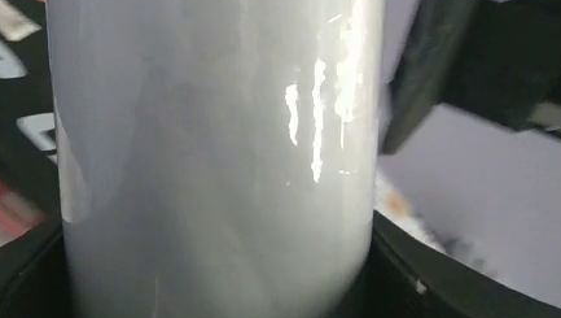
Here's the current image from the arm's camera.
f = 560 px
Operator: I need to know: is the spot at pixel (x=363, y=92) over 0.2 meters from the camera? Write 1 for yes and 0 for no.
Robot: 0
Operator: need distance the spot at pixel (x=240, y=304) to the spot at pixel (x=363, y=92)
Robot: 4.0 centimeters or so.
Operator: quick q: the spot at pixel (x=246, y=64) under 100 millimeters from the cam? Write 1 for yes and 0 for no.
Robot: 1
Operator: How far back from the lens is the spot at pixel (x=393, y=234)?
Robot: I'd say 11.6 centimeters.
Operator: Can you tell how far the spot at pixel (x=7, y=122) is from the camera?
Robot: About 39.8 centimeters from the camera.
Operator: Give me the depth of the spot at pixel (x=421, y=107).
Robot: 21.7 centimeters, roughly.
